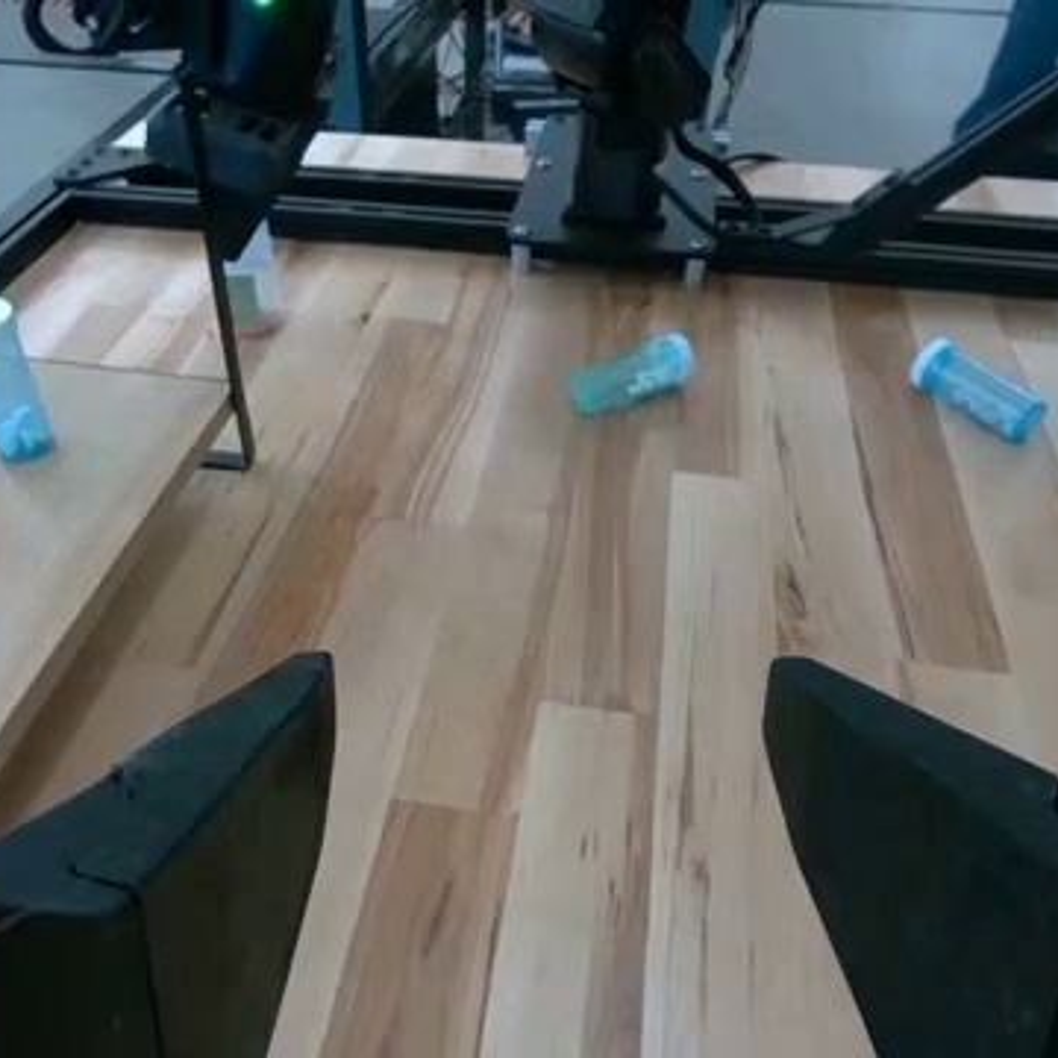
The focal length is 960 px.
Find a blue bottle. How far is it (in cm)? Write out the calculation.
Pixel: (950, 377)
Edge pixels: (917, 355), (1035, 423)
Span in pixels = √((1035 − 917)² + (423 − 355)²) = 136 px
Actual span ≈ 6.5 cm
Distance from the camera = focal length × actual span ÷ span in pixels = 960 × 6.5 ÷ 136 = 45.9 cm
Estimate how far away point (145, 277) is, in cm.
58.8
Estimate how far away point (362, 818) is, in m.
0.314
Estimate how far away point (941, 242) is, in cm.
59.0
